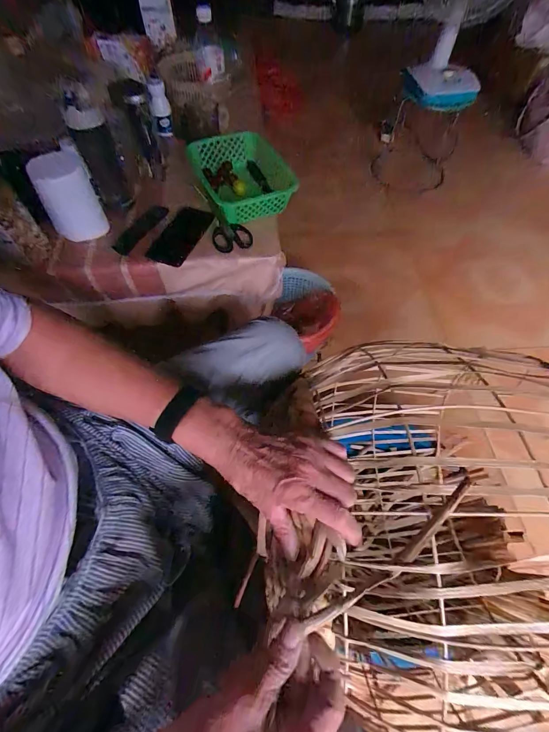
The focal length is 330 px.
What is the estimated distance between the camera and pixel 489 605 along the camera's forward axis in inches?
24.11

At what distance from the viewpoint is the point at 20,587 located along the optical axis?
0.838 ft

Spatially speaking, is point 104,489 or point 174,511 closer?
point 104,489

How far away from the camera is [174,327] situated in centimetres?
76.0

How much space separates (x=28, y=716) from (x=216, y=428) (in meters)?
0.289

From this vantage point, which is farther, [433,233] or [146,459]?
[433,233]

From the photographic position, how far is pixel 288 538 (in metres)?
0.334

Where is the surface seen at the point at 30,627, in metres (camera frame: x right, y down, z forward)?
(-0.198, 0.211, 0.265)

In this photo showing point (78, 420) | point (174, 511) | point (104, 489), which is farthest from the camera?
point (174, 511)

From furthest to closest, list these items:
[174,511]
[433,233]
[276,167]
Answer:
[433,233] → [276,167] → [174,511]

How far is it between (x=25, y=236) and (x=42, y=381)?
0.401 m

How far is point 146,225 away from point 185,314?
7.92 inches

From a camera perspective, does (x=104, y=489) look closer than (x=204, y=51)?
Yes

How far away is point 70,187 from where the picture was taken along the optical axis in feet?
2.056

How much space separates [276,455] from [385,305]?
4.547 feet

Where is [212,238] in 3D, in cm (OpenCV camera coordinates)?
(-12.4, -25.6, 65.7)

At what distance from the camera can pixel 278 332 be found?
496 mm

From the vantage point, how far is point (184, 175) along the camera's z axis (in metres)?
0.729

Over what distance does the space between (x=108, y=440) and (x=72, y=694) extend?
0.788 ft

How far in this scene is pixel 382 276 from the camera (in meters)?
1.497

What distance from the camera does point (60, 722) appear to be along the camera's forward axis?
286 millimetres

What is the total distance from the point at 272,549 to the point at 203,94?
110.8cm

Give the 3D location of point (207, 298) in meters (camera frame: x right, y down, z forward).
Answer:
(-0.147, -0.149, 0.718)
